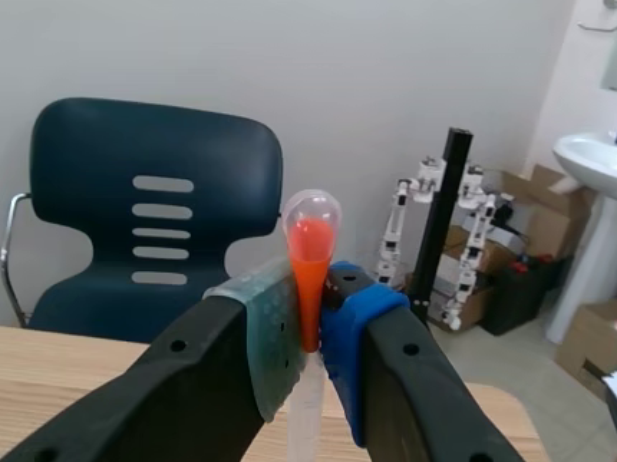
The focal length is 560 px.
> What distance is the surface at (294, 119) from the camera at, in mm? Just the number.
1508
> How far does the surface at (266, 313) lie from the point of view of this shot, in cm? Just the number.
10.8
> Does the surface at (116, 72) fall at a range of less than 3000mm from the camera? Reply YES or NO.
YES
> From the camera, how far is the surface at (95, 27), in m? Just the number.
1.164
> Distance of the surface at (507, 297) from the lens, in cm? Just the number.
196.7
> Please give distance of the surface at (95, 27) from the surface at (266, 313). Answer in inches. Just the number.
47.4
